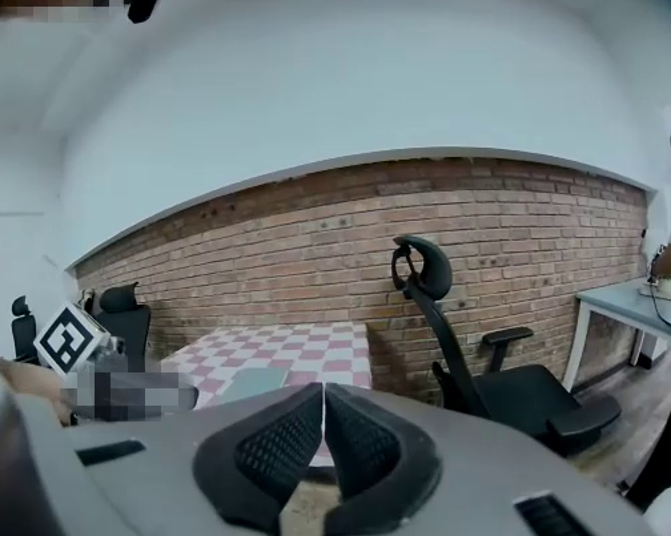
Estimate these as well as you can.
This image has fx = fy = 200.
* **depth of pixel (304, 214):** 881 millimetres
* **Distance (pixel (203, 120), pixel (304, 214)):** 718 millimetres
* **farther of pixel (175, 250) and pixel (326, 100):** pixel (175, 250)
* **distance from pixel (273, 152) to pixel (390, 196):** 516 millimetres
